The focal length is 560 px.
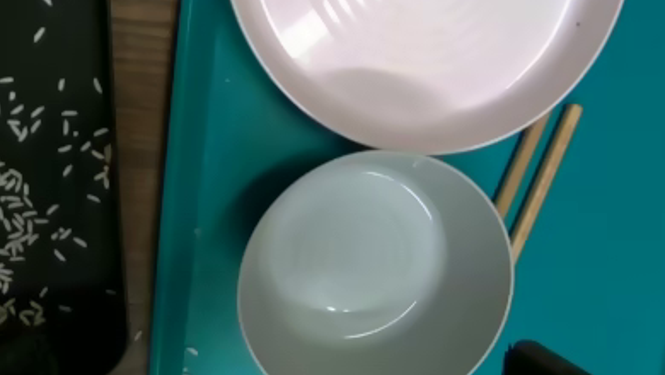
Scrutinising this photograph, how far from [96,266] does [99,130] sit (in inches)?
2.55

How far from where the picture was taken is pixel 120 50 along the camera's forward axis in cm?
23.8

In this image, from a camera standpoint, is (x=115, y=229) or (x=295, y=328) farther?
(x=295, y=328)

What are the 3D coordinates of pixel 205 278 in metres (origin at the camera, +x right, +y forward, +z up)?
(-0.062, 0.266, -0.044)

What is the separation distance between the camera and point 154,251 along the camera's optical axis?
259 millimetres

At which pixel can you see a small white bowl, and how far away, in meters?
(374, 283), 0.283 meters

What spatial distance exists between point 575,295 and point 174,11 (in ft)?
0.840

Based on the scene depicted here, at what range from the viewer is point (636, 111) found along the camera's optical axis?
0.300 metres

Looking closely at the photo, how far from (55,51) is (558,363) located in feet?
0.747

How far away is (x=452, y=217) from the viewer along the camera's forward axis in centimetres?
26.5

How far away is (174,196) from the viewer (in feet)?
0.814

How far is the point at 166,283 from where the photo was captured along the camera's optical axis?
0.845 feet

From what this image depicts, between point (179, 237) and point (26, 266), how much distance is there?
0.072m

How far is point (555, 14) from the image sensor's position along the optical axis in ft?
0.889

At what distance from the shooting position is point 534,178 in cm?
29.3

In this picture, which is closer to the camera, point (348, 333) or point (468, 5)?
point (468, 5)

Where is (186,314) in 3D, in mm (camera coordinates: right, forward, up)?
(-72, 267, -62)
